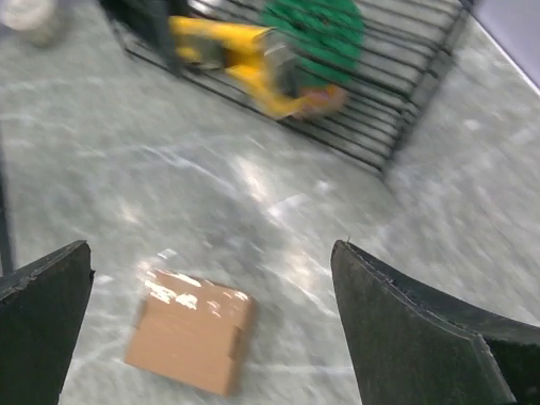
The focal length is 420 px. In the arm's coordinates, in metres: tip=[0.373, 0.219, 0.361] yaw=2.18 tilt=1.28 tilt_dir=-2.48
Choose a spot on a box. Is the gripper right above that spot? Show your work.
Box: pixel (194, 321)
Going straight down, the gripper lands at: (274, 336)
Offset right in the image ≈ -0.077 m
Offset up in the image ≈ 0.011 m
Image right, in the arm's axes = (cos(yaw), sin(yaw)) = (cos(2.18), sin(2.18)) = (-0.572, 0.820)
Image up, in the arm's axes = (-sin(yaw), cos(yaw)) = (-0.820, -0.572)
Move = offset right × image right + offset up × image up = -0.077 × (-0.572, 0.820) + 0.011 × (-0.820, -0.572) = (0.035, -0.069) m
Goal = tip + move = (0.373, 0.219) + (0.035, -0.069) = (0.408, 0.150) m
Length of the move = √(0.035² + (-0.069)²) = 0.077 m
Lined up (within 0.02 m)? 0.077 ≥ 0.02, so no
